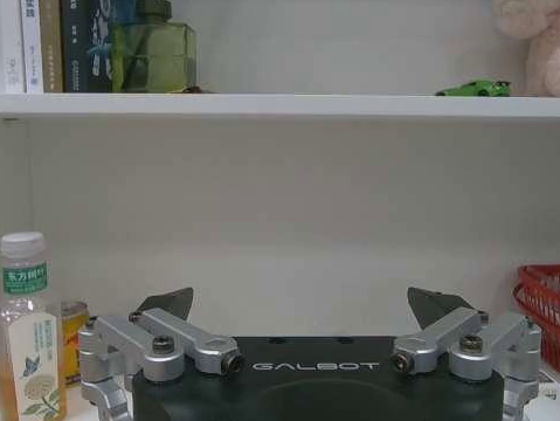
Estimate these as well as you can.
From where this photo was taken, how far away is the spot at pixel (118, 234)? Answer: ~0.681 m.
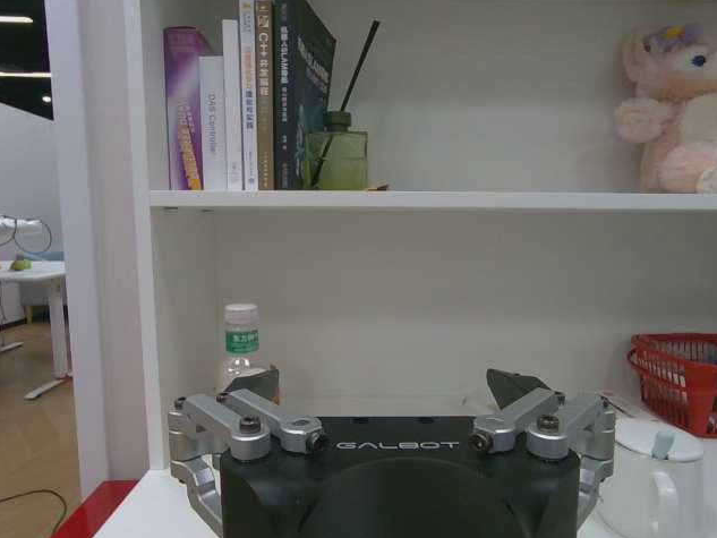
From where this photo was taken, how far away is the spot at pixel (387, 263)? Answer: ~0.766 m.
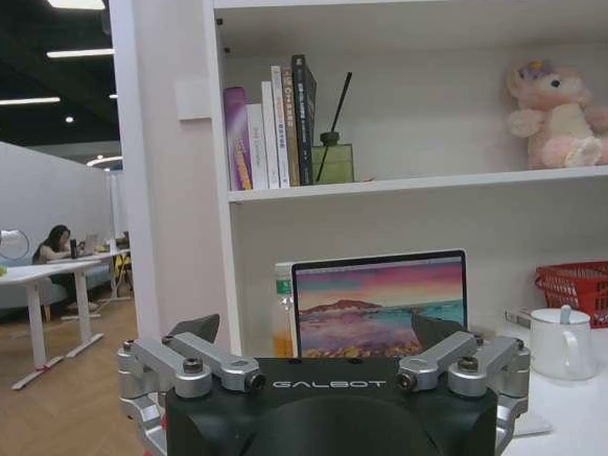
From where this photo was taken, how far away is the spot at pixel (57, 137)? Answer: ~6.170 m.
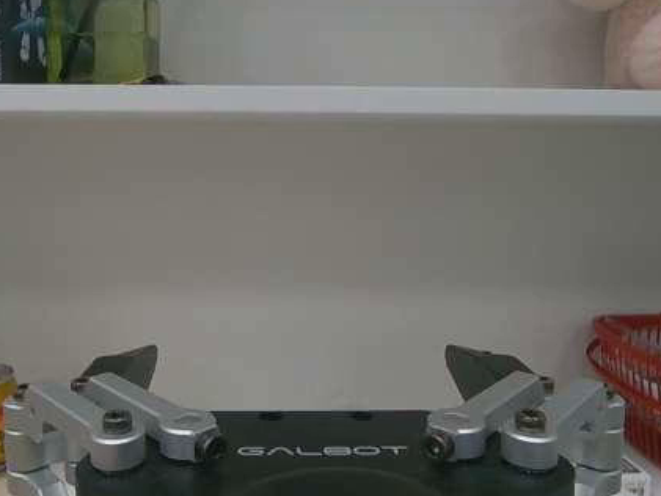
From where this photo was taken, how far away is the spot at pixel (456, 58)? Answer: ~0.665 m.
